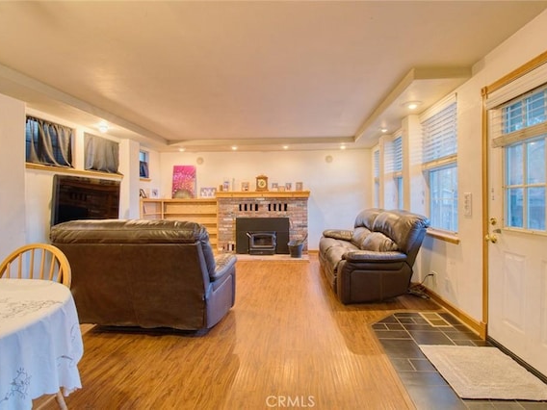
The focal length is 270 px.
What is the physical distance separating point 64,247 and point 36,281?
3.15 feet

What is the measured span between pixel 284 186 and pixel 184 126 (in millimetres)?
2586

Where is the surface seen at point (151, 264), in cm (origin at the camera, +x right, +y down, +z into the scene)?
(-101, 49, 226)

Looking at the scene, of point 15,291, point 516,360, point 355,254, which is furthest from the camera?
point 355,254

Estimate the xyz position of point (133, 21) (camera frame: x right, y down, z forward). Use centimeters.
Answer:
(-98, -128, 191)

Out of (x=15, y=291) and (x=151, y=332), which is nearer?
(x=15, y=291)

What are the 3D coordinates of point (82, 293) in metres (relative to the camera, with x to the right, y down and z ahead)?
(-1.66, 0.76, 2.38)

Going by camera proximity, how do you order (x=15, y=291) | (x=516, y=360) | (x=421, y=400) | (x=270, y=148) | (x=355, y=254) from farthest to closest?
(x=270, y=148) > (x=355, y=254) > (x=516, y=360) > (x=421, y=400) > (x=15, y=291)

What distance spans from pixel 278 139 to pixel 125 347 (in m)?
4.30

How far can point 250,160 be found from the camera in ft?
21.0

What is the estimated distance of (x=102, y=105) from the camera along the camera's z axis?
363 centimetres

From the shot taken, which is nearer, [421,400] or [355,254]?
[421,400]

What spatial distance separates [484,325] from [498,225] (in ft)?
2.92

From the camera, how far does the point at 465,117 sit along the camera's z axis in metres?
2.59

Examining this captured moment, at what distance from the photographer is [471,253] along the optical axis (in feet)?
8.27

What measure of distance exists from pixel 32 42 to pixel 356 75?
2798mm

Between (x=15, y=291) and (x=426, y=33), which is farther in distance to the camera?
(x=426, y=33)

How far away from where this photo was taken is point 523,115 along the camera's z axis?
1954mm

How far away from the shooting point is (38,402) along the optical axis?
64.1 inches

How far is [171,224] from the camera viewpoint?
224 cm

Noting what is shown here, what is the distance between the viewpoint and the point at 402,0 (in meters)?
1.68

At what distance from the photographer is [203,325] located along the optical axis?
237 cm

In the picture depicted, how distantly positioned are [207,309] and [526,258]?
2.49 meters
